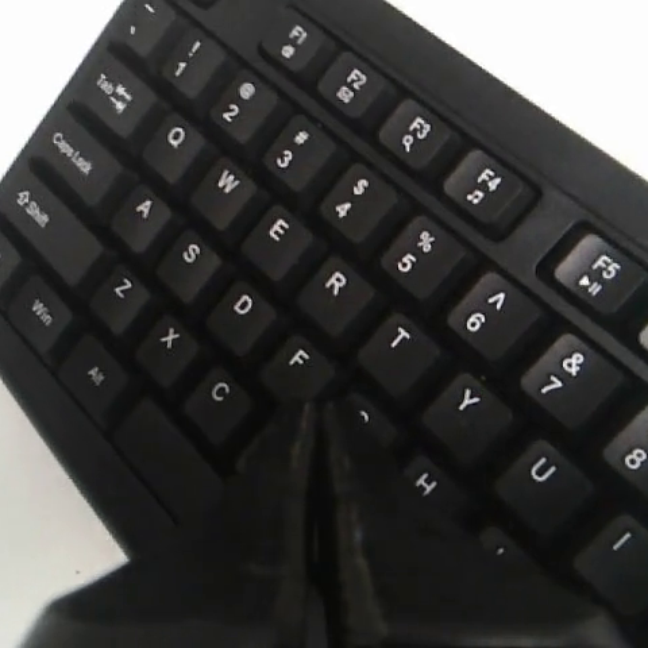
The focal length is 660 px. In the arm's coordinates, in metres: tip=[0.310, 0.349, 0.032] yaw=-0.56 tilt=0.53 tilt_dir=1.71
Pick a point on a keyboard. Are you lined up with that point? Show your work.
Keyboard: at (273, 201)
Going straight down, the gripper lands at: (358, 456)
Error right in the picture ≈ -0.023 m
Error up in the picture ≈ 0.058 m
Picture right, in the arm's axes = (cos(yaw), sin(yaw)) = (cos(-0.56), sin(-0.56)) = (0.847, -0.531)
Picture up, in the arm's axes = (-sin(yaw), cos(yaw)) = (0.531, 0.847)
Move = error right · picture right + error up · picture up = -0.023 · (0.847, -0.531) + 0.058 · (0.531, 0.847) = (0.011, 0.061) m
Target = tip + move = (0.310, 0.349) + (0.011, 0.061) = (0.321, 0.410) m
Length of the move = √(0.011² + 0.061²) = 0.062 m
Lined up (within 0.02 m)? 0.062 ≥ 0.02, so no
